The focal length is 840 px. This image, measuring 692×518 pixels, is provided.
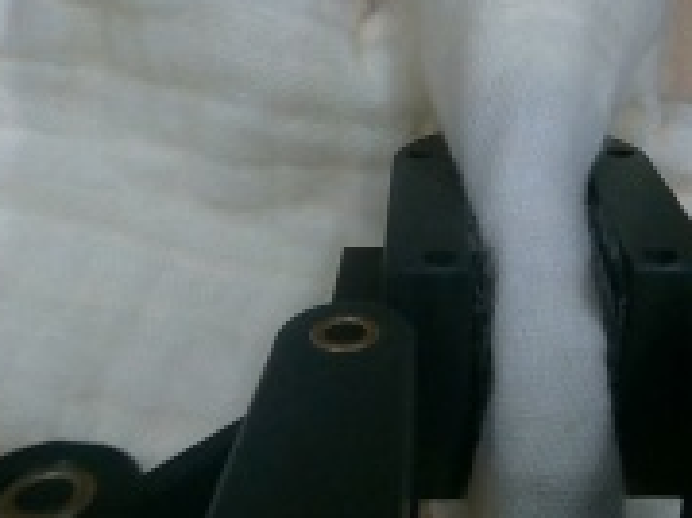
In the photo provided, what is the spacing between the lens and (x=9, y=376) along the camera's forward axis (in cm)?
10.3

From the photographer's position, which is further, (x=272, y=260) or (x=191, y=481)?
(x=272, y=260)

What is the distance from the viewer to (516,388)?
6.8 cm

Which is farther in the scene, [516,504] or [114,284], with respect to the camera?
[114,284]

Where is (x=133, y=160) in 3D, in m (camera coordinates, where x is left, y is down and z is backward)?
(0.028, -0.013, -0.117)

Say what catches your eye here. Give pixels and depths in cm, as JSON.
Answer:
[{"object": "white cloth", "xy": [531, 233], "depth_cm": 7.6}]

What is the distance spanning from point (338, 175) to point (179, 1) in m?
0.033

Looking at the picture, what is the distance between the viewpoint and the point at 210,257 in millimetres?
106

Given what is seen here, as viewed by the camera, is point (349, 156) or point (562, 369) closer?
point (562, 369)

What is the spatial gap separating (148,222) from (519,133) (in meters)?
0.055

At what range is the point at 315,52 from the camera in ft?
0.347

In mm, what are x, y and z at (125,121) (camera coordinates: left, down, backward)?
(29, -19, -118)

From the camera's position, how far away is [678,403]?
0.070 meters

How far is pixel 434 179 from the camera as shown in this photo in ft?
0.286

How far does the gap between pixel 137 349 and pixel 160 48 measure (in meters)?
0.041

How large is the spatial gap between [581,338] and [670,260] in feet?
0.033

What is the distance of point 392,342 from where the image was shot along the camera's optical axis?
0.068 metres

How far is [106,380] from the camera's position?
4.02 inches
